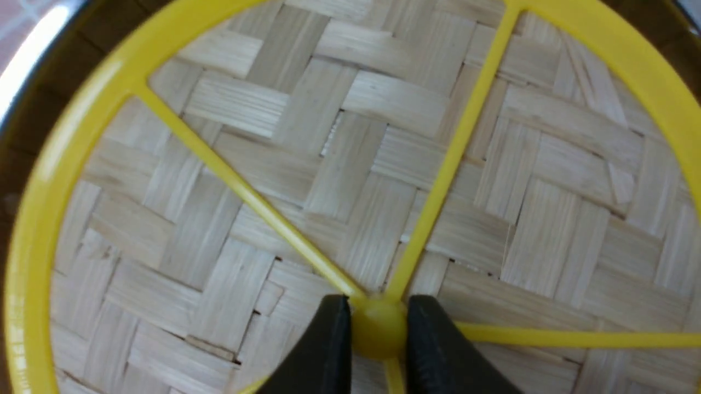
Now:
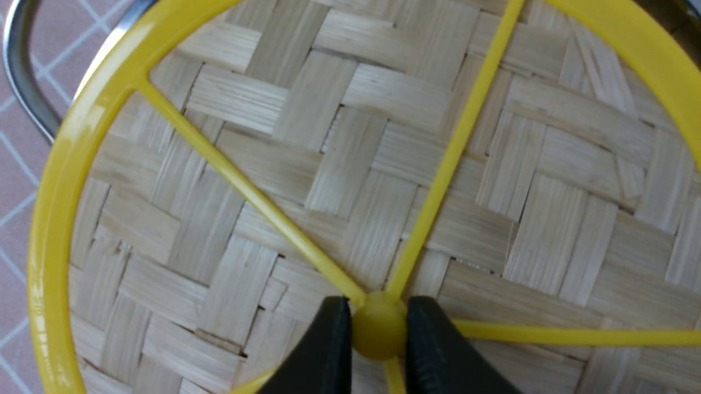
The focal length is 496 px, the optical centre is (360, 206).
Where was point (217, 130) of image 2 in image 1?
[215, 133]
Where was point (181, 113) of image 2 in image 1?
[179, 116]
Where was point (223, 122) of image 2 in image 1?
[222, 126]
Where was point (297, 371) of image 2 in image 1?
on the gripper
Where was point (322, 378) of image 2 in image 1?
on the gripper
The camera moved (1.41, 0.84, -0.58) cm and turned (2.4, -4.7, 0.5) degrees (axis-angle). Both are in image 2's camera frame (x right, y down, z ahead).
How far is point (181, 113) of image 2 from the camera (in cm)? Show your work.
Same point in image 1: (179, 116)
Lens distortion: small
Corrected for the turn = (179, 116) rotated by (-2.4, 4.7, -0.5) degrees = (224, 141)
Parallax in x = 224 - 181 = 43 px
Pixels from centre = 224 - 360 = -136 px
Depth = (focal length * move right - pixels from centre * move ahead) / parallax = (496 * 1.41 - (-136) * (-0.58)) / 43 = (699.36 - 78.88) / 43 = 620.48 / 43 = 14.4 cm
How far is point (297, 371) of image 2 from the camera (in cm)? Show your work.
Same point in image 1: it moves with the camera, so can't triangulate
Depth ≈ 8.3 cm
